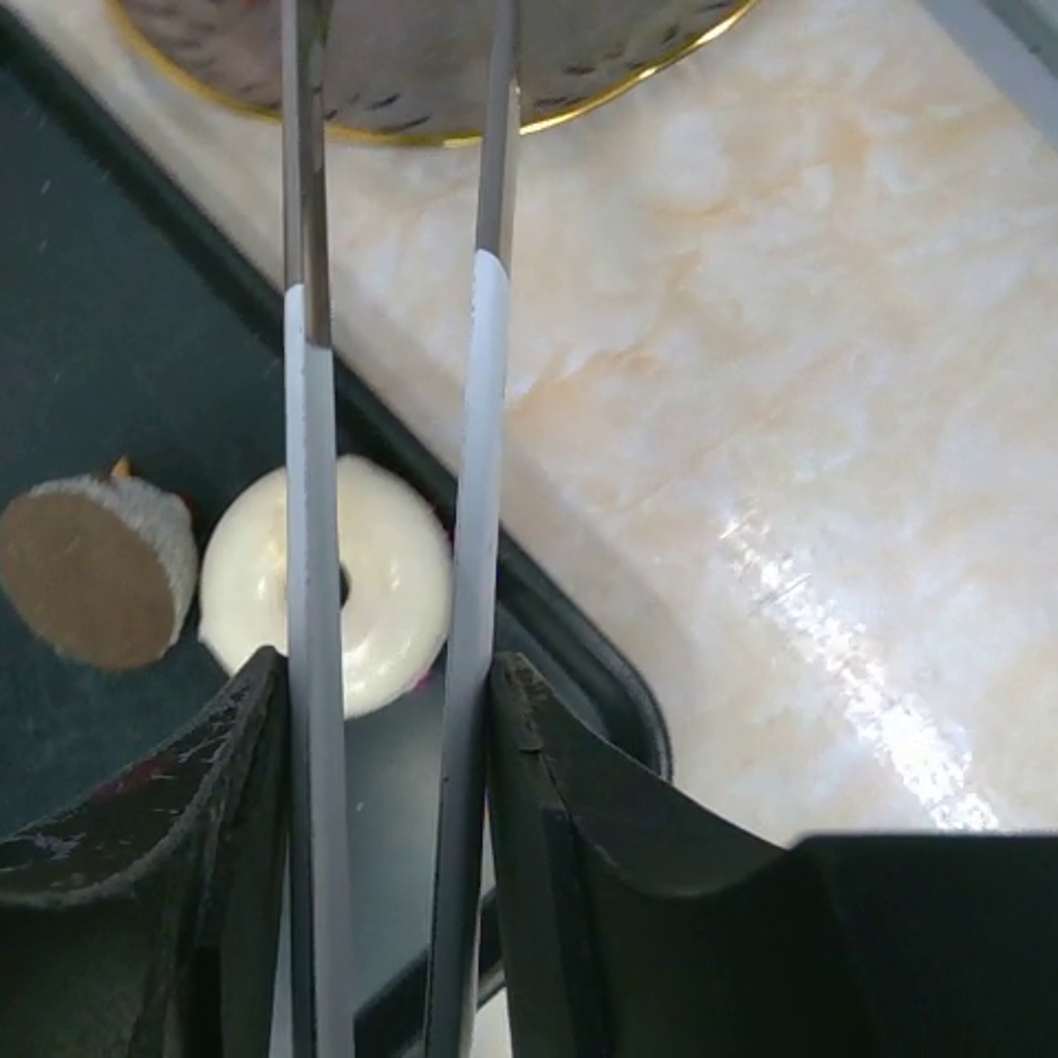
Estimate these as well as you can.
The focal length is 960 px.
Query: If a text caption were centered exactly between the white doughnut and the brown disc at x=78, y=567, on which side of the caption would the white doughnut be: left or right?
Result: right
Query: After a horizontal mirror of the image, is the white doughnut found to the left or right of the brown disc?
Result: left
